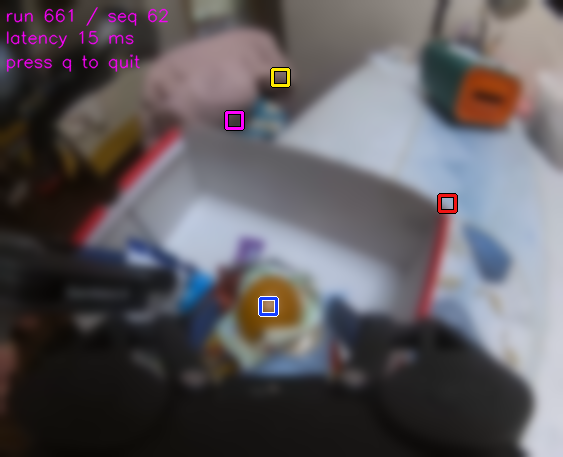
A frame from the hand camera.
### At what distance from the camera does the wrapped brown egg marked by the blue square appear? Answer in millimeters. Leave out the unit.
127

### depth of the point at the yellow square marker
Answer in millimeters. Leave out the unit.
849

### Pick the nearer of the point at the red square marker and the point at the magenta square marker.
point at the red square marker

